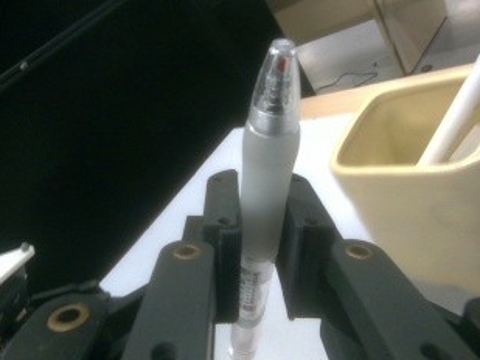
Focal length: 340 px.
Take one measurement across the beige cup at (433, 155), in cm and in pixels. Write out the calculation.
Physical span ≈ 13.0 cm
Edge pixels: (418, 78), (460, 286)
Span in the image = √((460 - 418)² + (286 - 78)²) = 212 px
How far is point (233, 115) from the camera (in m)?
1.512
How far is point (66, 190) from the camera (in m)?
1.150
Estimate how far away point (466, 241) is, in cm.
17.1
